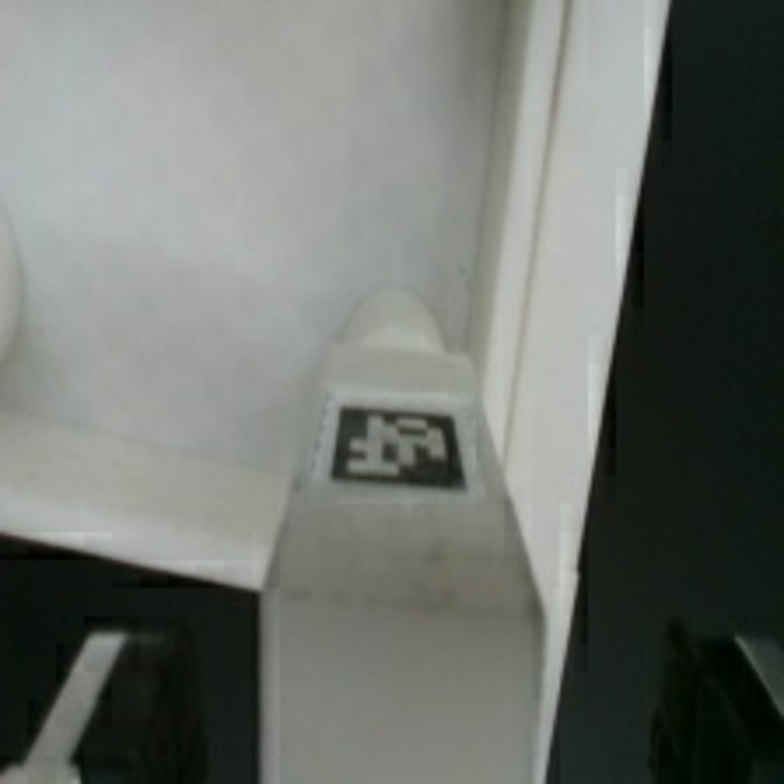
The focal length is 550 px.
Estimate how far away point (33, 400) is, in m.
0.148
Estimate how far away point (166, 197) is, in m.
0.142
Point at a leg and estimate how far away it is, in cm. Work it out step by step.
Position in the image: (393, 526)
Edges: (278, 537), (519, 537)
Apparent size = 519 - 278 = 241 px
Actual size ~ 3.1 cm
Distance = focal length * actual size / apparent size = 550 * 3.1 / 241 = 7.1 cm
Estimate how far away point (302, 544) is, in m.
0.067
